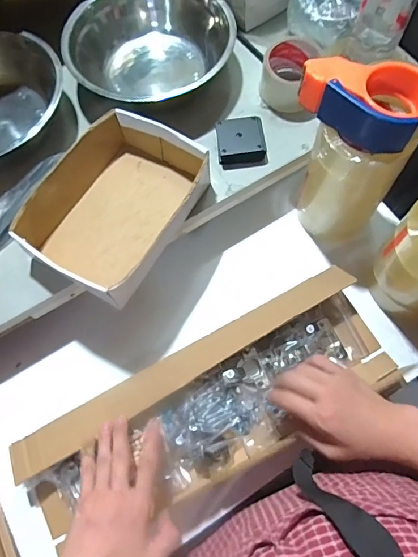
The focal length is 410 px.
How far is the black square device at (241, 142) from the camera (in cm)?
59.2
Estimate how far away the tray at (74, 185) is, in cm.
54.2
